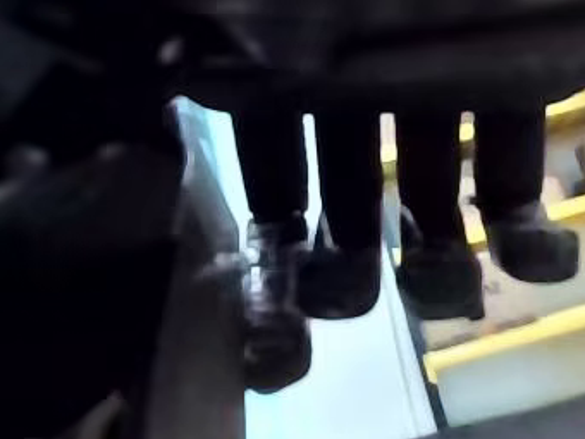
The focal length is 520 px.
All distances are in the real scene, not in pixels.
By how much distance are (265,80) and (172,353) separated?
3.7cm

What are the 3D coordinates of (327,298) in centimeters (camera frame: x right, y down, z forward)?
(0.8, 1.8, 11.6)

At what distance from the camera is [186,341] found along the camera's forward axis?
72 millimetres

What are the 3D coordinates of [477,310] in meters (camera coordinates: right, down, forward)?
(0.046, 0.023, 0.126)

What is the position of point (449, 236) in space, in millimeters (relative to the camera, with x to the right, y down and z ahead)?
(38, 4, 122)

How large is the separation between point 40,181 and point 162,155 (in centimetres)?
1.5

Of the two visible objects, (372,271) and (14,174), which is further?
(372,271)

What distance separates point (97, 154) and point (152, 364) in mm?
26

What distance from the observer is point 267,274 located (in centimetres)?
11.5

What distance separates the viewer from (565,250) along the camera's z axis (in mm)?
117

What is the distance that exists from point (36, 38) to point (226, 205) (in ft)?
0.15

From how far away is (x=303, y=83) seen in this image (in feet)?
0.22

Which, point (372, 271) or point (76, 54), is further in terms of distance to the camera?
point (372, 271)

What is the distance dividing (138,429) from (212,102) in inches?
1.71

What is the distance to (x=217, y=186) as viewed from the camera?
0.312 feet

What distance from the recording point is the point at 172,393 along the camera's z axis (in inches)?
2.65

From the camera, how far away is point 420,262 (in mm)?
122

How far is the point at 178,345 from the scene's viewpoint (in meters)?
0.07

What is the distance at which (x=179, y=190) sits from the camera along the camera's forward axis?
0.07 metres

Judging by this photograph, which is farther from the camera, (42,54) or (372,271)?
(372,271)
